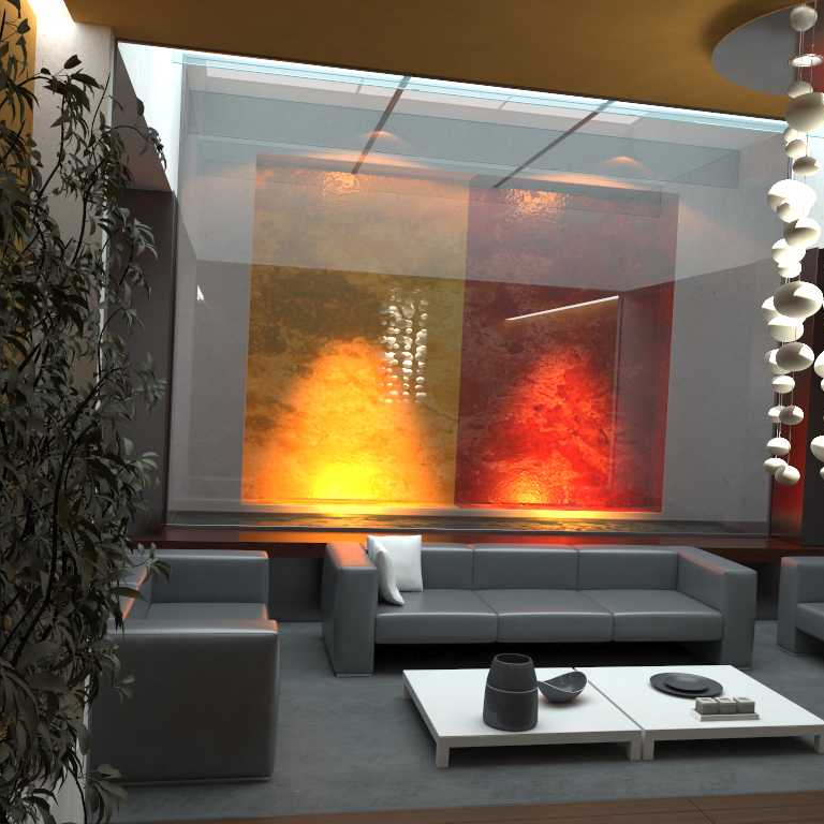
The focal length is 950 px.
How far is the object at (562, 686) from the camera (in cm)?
496.5
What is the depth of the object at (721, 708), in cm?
483.4
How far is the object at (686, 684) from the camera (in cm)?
527.6
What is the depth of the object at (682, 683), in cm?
527.6
